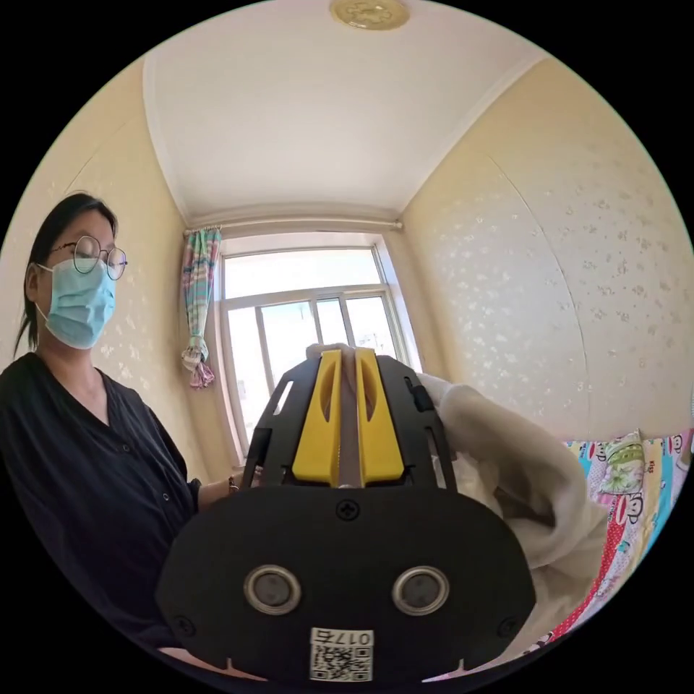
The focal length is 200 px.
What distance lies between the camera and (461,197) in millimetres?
1295

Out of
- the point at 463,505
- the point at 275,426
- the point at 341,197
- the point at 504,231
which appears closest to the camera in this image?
the point at 463,505

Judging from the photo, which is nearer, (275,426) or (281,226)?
(275,426)

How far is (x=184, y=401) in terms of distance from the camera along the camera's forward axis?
1407 mm

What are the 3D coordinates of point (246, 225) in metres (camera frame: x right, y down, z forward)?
(-1.127, -1.435, 1.816)

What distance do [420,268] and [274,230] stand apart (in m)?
1.715

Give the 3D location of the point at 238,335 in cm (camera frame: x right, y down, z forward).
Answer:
(-108.1, -19.3, 184.1)

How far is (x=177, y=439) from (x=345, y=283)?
2.290 m

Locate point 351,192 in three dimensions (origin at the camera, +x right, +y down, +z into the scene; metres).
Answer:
(0.049, -1.816, 1.850)

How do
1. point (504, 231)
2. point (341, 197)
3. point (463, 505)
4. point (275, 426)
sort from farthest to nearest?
point (341, 197), point (504, 231), point (275, 426), point (463, 505)

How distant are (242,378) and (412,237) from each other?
243.9 centimetres

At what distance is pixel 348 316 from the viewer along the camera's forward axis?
2203mm

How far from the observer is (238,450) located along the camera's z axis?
58.43 inches

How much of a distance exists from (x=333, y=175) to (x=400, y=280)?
1.371 m

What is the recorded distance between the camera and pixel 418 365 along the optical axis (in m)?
2.142

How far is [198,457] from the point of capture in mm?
1365

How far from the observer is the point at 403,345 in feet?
7.624

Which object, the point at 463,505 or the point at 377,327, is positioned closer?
the point at 463,505

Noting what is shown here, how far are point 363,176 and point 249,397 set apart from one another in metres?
2.507

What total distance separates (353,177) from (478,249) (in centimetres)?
144.7

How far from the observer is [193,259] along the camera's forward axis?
1528 mm

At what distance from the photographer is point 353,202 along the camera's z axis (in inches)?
79.04

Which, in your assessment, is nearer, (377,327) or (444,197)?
(444,197)
